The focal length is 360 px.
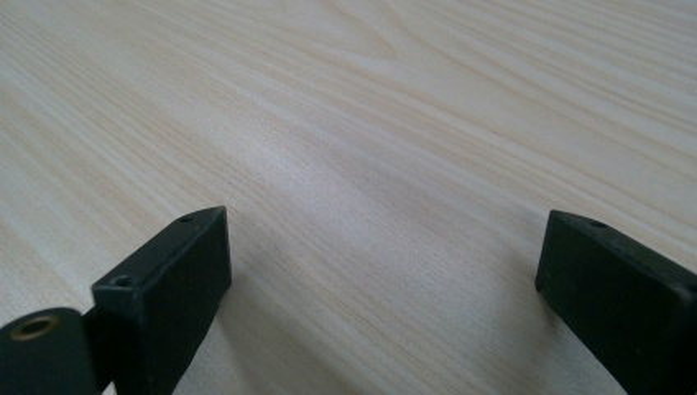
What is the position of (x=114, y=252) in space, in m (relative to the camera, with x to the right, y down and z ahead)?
(-0.070, 0.016, 0.106)

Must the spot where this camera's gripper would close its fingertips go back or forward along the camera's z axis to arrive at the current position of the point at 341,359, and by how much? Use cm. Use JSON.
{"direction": "back", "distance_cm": 2.0}

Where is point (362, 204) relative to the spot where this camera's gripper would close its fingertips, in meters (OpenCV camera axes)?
(-0.004, -0.004, 0.001)

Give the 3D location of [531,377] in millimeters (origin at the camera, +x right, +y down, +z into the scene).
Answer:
(47, 46, 91)

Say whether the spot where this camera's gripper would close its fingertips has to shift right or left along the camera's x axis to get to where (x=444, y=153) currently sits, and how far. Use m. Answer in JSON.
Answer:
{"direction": "right", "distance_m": 0.024}

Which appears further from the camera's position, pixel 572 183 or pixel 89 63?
pixel 89 63

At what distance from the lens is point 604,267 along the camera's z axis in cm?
6.8

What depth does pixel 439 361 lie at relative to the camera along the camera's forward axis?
9.3 centimetres

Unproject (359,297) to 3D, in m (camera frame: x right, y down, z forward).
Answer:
(0.003, 0.028, 0.100)

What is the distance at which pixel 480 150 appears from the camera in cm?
12.3

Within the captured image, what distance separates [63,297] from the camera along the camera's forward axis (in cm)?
10.0

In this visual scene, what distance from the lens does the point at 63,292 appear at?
0.100 metres

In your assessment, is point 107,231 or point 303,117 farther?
point 303,117

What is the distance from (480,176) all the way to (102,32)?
0.542ft

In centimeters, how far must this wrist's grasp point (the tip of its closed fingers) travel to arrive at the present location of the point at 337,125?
3.8

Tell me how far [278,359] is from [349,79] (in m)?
0.101

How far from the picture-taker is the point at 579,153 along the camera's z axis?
122 millimetres

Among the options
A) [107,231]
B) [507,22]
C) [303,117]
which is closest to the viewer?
[107,231]

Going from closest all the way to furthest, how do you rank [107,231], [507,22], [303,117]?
1. [107,231]
2. [303,117]
3. [507,22]

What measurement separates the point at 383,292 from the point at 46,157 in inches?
4.80

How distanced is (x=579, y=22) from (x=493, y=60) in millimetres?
48

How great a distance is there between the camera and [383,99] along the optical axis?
0.439ft

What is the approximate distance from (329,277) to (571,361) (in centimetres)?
6.7

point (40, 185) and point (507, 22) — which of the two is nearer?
point (40, 185)

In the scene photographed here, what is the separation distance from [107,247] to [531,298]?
0.125m

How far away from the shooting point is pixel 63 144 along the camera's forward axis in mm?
124

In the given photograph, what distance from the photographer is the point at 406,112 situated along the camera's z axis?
0.131m
